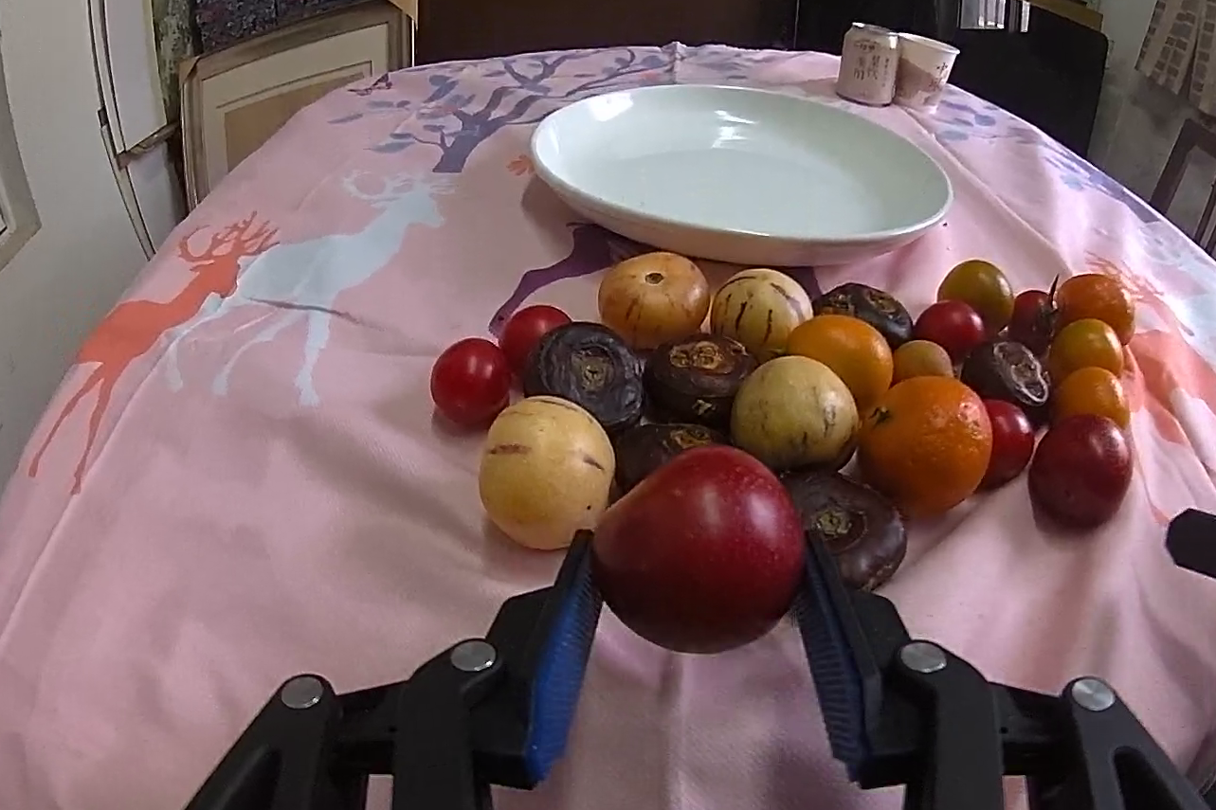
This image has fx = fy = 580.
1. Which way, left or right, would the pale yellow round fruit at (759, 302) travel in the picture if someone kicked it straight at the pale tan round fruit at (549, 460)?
left
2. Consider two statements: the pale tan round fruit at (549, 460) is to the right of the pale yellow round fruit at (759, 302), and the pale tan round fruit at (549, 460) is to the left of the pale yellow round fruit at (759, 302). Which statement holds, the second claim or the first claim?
the second claim
